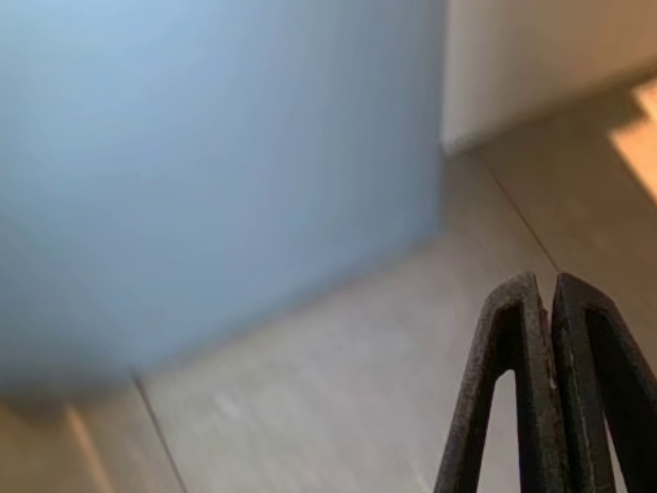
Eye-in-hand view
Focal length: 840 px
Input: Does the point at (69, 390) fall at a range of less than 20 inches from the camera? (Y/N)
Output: N
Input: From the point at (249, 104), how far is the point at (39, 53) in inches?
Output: 8.1 inches
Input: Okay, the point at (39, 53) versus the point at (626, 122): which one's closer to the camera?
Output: The point at (39, 53)
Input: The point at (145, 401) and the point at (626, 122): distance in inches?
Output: 33.6 inches
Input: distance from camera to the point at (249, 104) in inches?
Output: 34.1 inches
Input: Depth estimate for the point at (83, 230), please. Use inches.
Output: 35.9 inches
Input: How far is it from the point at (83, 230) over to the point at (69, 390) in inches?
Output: 13.4 inches
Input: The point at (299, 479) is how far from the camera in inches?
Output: 44.3 inches
